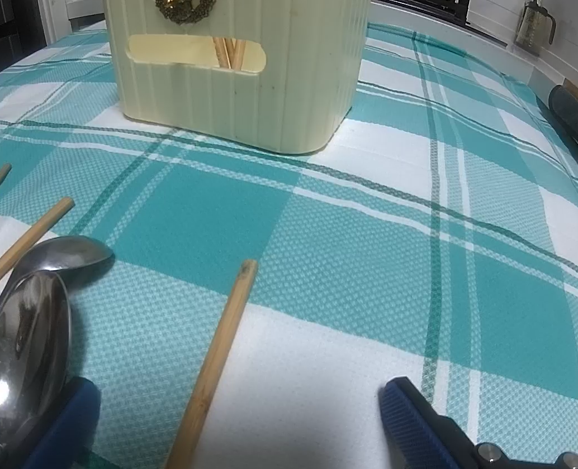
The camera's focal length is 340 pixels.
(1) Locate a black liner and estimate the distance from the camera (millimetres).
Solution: This photo doesn't show any black liner.
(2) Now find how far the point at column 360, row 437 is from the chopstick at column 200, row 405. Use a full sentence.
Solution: Taking depth into account, the chopstick at column 200, row 405 and the point at column 360, row 437 are 55 mm apart.
